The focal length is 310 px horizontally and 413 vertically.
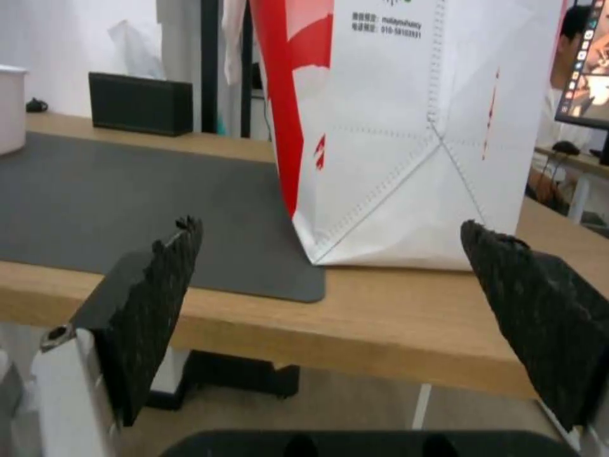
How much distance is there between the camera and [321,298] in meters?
0.227

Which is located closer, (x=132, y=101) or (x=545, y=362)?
(x=545, y=362)

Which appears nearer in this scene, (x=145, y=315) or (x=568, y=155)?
(x=145, y=315)

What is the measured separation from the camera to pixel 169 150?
60.5 cm

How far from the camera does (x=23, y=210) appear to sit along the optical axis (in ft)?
1.048

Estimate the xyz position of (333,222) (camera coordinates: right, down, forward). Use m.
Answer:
(0.023, -0.004, 0.259)

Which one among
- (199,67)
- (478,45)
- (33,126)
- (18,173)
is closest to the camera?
(478,45)

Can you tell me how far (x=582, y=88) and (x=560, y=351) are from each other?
127.5 cm

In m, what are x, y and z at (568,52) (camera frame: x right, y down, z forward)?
(1.246, -0.625, 1.440)

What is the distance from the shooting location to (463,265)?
0.274 m

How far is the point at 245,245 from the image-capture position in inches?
11.31

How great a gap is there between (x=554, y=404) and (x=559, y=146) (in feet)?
5.043

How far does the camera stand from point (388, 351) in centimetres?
19.6

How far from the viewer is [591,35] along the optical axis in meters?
0.987

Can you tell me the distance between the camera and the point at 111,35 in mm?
796

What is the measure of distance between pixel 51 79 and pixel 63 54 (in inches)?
2.62

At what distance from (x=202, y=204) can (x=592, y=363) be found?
1.167ft

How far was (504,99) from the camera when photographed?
0.246 meters

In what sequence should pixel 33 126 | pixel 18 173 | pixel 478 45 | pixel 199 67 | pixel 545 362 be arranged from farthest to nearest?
pixel 199 67
pixel 33 126
pixel 18 173
pixel 478 45
pixel 545 362

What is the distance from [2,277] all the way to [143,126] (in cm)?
57.5

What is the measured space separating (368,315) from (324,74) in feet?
0.463

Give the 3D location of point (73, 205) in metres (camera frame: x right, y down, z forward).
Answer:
(-0.258, -0.019, 0.338)

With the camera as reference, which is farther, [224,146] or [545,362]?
[224,146]
